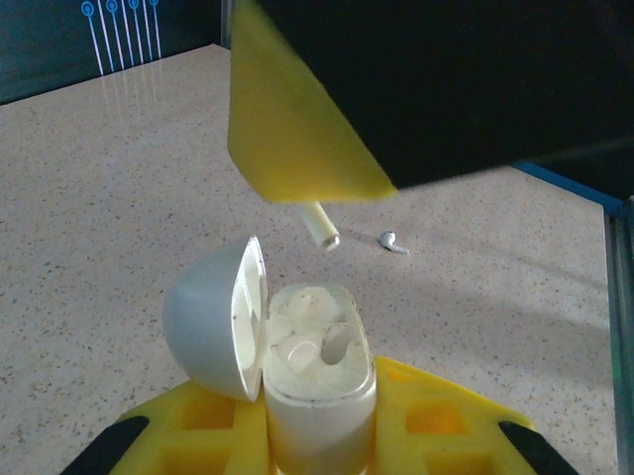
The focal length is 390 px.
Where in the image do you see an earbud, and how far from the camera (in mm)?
(322,226), 92 mm

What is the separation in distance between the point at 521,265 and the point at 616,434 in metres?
0.171

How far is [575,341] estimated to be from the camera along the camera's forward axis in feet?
1.154

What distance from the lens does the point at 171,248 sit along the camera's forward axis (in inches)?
13.65

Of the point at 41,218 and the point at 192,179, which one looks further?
the point at 192,179

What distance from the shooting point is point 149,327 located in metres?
0.289

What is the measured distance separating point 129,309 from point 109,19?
45.4cm

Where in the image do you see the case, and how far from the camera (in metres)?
(319, 397), 0.061 metres

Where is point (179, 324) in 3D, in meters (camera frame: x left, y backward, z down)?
(0.022, -0.063, 0.014)

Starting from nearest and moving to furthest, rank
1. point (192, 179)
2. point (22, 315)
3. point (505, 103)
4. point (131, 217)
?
point (505, 103)
point (22, 315)
point (131, 217)
point (192, 179)

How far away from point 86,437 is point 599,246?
551 mm

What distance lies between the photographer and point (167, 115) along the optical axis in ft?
1.674

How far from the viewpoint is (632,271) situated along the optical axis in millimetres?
459

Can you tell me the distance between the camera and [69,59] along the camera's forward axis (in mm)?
511

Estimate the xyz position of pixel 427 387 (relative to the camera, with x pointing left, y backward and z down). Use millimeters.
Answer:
(-20, -71, 28)

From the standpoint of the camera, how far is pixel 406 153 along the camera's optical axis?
53mm

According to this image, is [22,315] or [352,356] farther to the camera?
[22,315]

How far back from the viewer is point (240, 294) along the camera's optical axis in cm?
6.9
